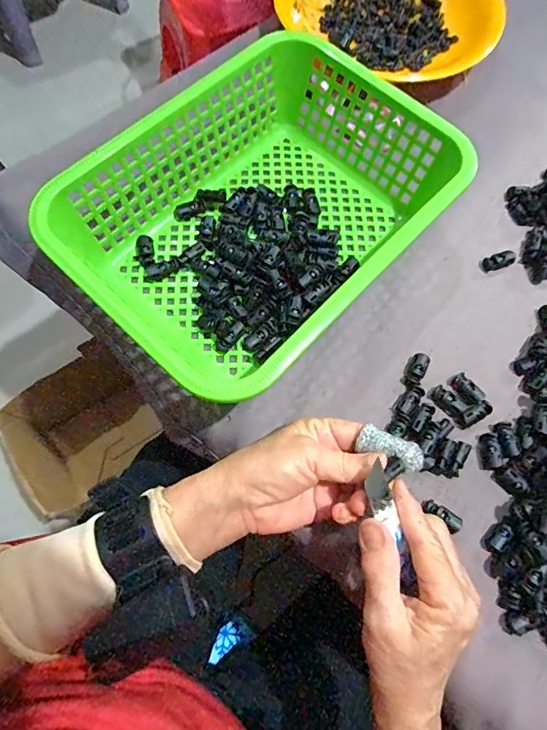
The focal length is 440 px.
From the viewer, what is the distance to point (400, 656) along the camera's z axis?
0.24 m

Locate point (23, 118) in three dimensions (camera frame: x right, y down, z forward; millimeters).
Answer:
(-687, -674, 1194)

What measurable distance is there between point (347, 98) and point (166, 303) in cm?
24.6

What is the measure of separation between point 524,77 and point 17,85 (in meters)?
1.27

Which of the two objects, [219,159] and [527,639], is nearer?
[527,639]

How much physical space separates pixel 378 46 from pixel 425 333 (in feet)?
1.13

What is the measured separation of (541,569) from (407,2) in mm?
608

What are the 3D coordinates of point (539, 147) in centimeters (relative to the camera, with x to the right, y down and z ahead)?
(27.7, -22.6, 45.3)

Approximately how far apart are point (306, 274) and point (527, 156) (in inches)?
11.16

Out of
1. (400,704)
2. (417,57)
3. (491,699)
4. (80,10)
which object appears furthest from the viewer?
(80,10)

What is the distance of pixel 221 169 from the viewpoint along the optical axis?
418 millimetres

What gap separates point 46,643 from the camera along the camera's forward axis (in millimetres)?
247

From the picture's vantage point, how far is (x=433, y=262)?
0.40 m

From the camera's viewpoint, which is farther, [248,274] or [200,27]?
[200,27]

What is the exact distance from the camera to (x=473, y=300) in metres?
0.39

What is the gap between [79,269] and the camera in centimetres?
30.4

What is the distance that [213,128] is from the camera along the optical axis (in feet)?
1.25

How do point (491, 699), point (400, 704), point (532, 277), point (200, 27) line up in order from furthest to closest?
1. point (200, 27)
2. point (532, 277)
3. point (491, 699)
4. point (400, 704)

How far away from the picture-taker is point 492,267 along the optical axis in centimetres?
39.9

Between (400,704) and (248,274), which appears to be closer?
(400,704)

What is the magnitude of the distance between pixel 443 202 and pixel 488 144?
0.19 m

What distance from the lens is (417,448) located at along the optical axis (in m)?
0.29

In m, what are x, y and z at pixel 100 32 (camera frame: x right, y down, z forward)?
(-0.476, -0.915, 1.199)
